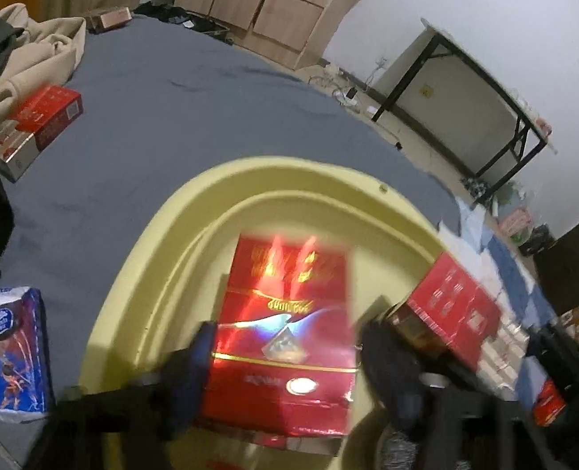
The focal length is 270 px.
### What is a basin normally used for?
It is normally used for holding water or for washing things.

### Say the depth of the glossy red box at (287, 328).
10.3 cm.

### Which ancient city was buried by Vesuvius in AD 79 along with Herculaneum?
Pompeii

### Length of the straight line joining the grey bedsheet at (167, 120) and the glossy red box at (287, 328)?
19.5 cm.

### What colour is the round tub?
Pale yellow

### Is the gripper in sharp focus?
No, the dark gripper parts at the bottom of the photo are blurry.

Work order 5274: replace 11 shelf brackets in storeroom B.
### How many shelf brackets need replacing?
The work order calls for 11 shelf brackets to be replaced.

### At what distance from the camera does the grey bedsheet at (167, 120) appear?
20.1 cm.

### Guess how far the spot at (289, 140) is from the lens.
24.2 cm.

